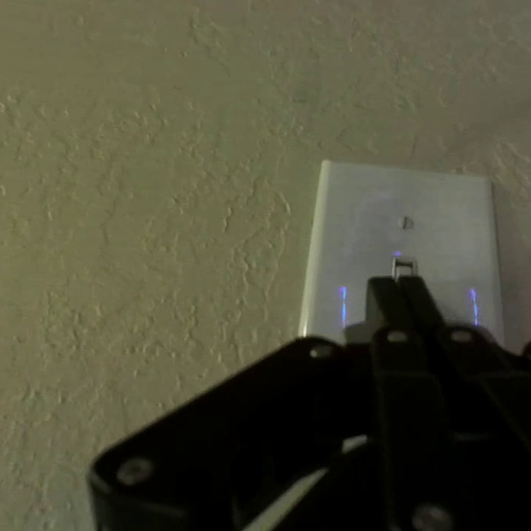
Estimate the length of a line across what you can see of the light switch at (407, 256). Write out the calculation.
True size ~ 8.1 cm
Edges: (309, 247), (498, 266)
Size in the image = sqrt((498 - 309)**2 + (266 - 247)**2) = 190 px
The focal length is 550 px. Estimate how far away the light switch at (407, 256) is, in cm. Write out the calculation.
Depth = focal length * true size / size in the image = 550 * 8.1 / 190 = 23.4 cm
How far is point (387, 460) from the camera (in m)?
0.080
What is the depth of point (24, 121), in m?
0.273
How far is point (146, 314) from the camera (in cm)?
21.9
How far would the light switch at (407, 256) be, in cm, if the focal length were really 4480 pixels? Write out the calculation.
Depth = focal length * true size / size in the image = 4480 * 8.1 / 190 = 191.0 cm
